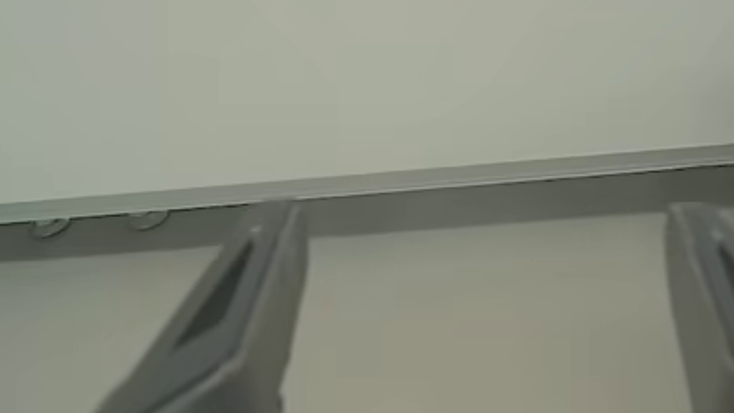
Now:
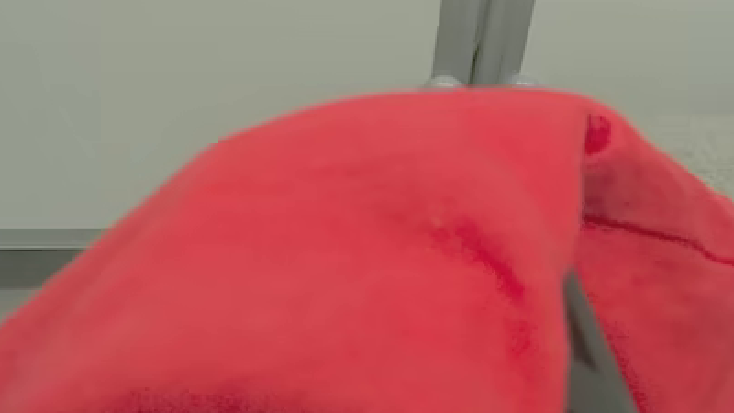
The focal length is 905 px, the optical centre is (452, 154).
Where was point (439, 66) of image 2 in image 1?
out of view
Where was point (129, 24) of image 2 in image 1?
out of view
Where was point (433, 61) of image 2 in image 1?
out of view
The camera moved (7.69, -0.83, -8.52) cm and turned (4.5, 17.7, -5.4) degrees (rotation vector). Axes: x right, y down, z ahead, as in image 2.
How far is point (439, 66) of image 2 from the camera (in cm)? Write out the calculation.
In image 1: out of view, so can't triangulate
Estimated depth ≈ 73.9 cm
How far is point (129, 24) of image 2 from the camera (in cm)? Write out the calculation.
In image 1: out of view, so can't triangulate
Estimated depth ≈ 67.8 cm
